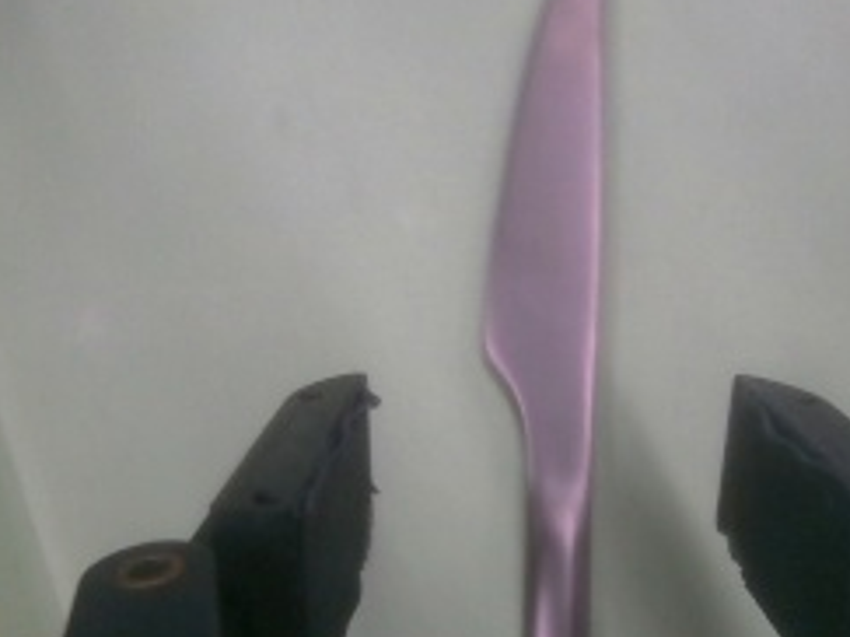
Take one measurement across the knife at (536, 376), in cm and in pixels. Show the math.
Actual size ≈ 1.7 cm
Opposite edges: (502, 376), (593, 378)
Size in pixels = √((593 − 502)² + (378 − 376)²) = 91 px
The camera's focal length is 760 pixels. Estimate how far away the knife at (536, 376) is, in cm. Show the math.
Distance from the camera = focal length × actual size / size in pixels = 760 × 1.7 / 91 = 14.2 cm
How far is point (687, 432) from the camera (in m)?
0.138
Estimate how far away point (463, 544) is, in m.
0.141
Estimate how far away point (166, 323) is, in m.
0.161
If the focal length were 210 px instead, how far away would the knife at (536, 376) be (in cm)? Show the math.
Distance from the camera = focal length × actual size / size in pixels = 210 × 1.7 / 91 = 3.9 cm
